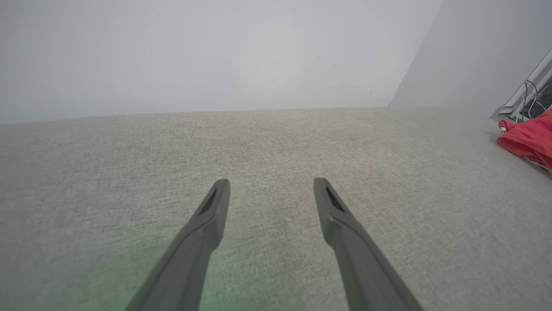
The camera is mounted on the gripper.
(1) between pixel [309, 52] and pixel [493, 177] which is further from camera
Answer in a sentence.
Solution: Pixel [309, 52] is farther.
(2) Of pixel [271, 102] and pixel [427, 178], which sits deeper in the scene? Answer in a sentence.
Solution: That's pixel [271, 102].
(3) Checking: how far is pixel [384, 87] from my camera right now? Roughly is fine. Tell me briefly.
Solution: About 0.59 m.
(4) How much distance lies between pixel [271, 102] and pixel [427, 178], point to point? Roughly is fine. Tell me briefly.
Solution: Estimated: 0.34 m.
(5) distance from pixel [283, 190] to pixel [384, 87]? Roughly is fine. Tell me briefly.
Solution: About 0.57 m apart.
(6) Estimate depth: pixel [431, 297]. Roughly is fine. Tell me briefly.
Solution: Looks like 0.11 m.
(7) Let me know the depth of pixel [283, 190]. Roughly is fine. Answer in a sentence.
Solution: The depth is 0.16 m.
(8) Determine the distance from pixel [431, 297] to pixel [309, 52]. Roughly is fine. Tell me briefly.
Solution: Straight line: 0.43 m.
